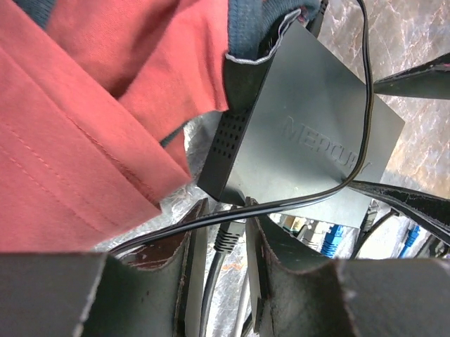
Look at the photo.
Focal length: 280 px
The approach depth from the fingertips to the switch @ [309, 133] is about 4.1 cm.
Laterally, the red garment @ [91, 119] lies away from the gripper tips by 4.6 cm to the left.
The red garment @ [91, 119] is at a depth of 9.5 cm.
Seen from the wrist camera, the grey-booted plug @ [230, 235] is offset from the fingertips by 0.3 cm to the right.
